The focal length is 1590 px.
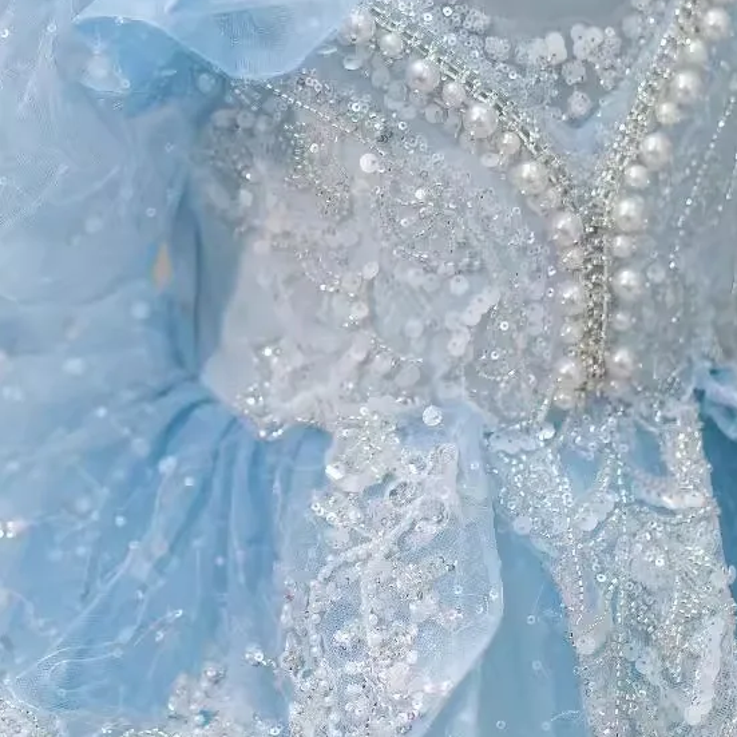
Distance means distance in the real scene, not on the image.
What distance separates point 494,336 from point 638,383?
0.08 meters

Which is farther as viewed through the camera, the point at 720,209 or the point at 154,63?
the point at 720,209

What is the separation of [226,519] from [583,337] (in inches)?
7.2

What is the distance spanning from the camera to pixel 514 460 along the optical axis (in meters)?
0.71

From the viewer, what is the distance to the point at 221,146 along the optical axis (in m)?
0.72

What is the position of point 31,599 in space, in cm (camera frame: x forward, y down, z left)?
(71, 10, 15)

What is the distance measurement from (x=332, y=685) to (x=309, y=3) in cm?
28

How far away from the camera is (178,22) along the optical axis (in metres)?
0.62

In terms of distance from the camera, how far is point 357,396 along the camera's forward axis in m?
0.72

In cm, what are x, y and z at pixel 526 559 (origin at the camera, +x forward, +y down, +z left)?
(70, 8, -7)

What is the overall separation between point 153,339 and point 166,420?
0.06 m

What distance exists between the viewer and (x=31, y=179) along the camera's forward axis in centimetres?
65

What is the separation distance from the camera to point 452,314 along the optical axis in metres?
0.71

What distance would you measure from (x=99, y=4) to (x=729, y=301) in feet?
1.19

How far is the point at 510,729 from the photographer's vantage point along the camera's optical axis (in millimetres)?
674

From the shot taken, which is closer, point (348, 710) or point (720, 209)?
point (348, 710)

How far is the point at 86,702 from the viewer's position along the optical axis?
0.67 m

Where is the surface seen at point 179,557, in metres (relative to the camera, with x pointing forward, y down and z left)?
(0.73, 0.09, 0.09)

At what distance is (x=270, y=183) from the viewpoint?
717mm

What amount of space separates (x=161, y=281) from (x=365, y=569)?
219 mm
